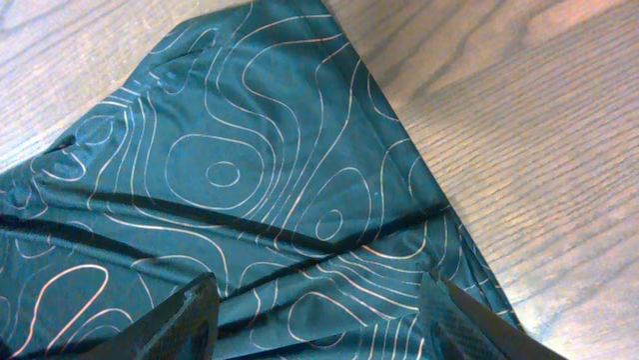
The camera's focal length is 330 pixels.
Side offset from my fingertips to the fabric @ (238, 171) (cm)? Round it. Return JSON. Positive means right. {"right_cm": -6}
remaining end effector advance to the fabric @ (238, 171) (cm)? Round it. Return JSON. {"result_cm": 16}
